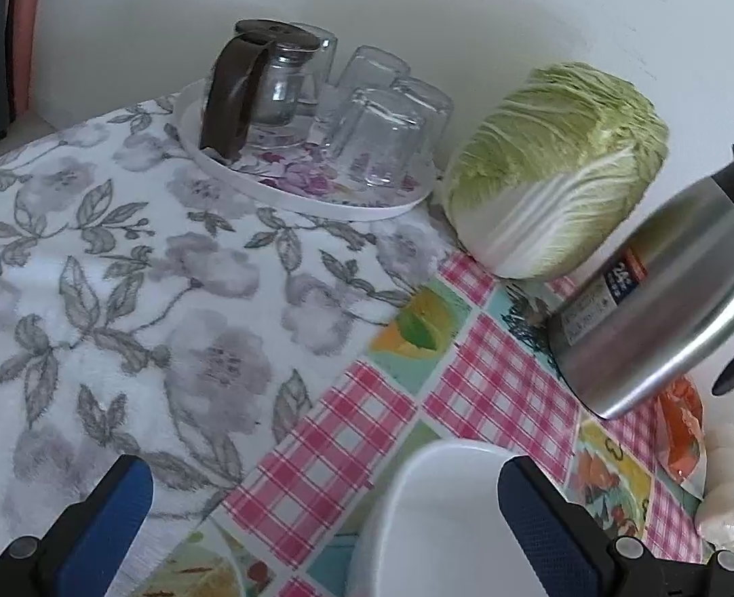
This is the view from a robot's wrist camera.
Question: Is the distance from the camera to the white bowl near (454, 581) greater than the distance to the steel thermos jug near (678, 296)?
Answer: nope

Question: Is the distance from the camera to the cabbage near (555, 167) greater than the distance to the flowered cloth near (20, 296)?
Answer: yep

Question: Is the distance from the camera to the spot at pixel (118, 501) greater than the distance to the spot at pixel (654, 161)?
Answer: nope

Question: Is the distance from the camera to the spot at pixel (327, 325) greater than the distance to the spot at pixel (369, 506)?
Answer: yep

